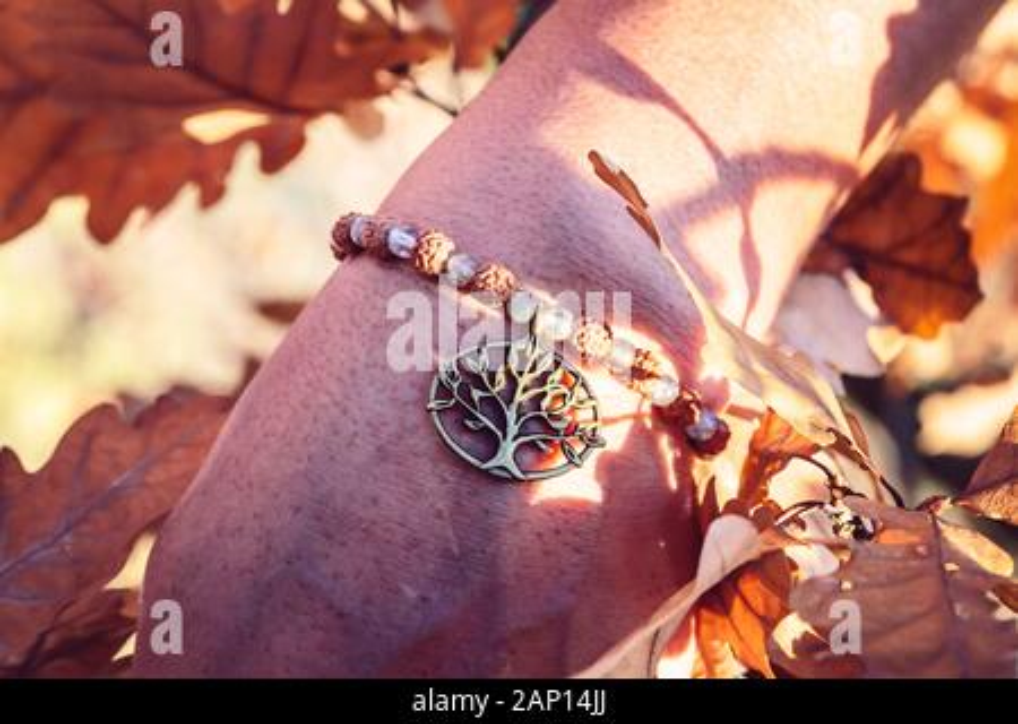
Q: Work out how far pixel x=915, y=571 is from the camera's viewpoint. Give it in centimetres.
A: 26.2 cm
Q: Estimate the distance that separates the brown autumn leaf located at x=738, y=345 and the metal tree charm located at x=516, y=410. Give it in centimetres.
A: 3.4 cm
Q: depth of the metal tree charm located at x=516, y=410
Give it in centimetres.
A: 27.2 cm
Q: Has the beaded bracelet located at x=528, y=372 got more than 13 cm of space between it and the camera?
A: yes
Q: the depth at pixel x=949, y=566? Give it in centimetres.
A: 26.2 cm
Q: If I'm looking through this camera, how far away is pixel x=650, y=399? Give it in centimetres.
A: 27.7 cm
